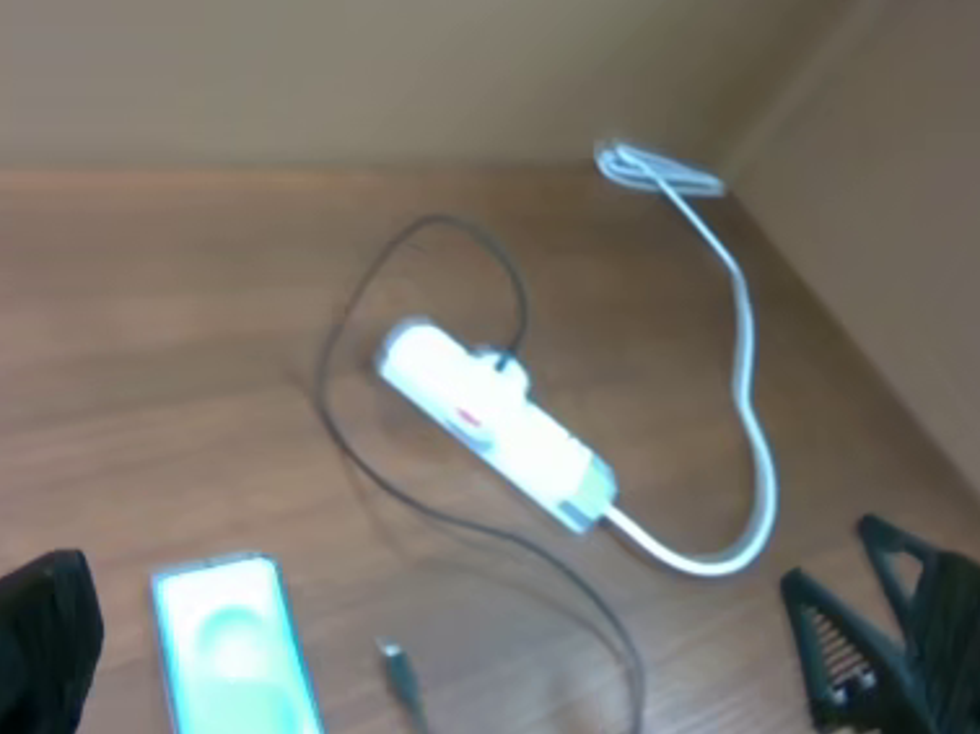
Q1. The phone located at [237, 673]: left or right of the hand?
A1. left

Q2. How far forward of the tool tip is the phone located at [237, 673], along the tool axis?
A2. about 253 mm

